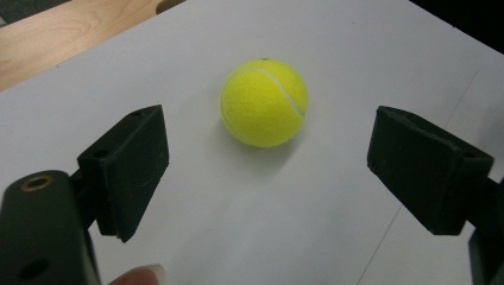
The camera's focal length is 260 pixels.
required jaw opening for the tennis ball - 6.1 centimetres
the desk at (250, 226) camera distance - 18.5 centimetres
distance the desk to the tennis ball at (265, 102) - 8.8 centimetres
